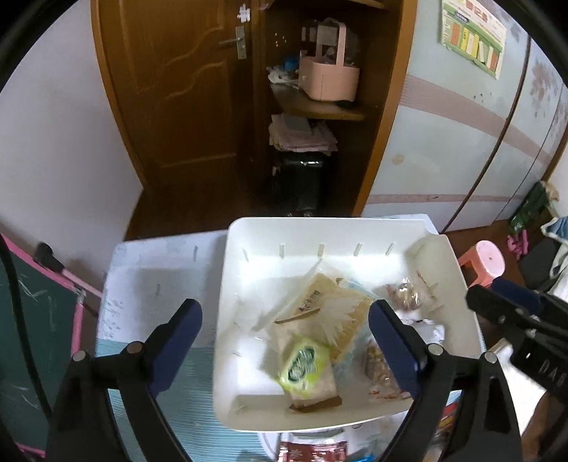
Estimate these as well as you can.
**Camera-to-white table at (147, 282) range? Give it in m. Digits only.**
0.312

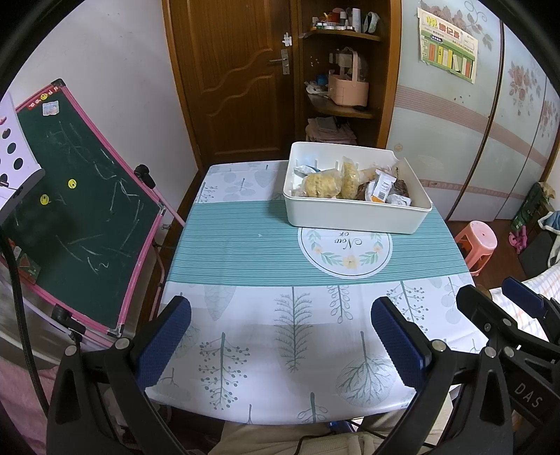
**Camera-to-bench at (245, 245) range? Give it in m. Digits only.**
0.436

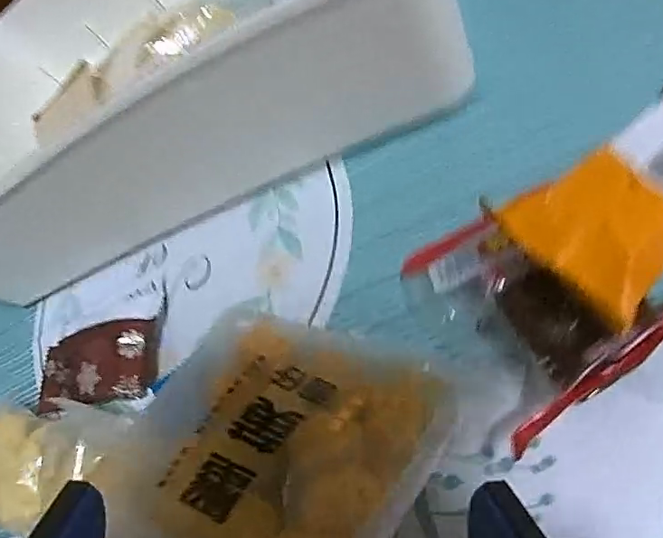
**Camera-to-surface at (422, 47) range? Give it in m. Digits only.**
0.189

